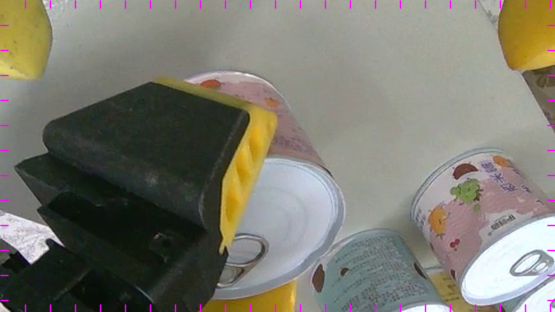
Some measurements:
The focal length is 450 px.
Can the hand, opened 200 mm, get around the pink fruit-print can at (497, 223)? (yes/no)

yes

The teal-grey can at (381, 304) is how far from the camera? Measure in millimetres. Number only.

258

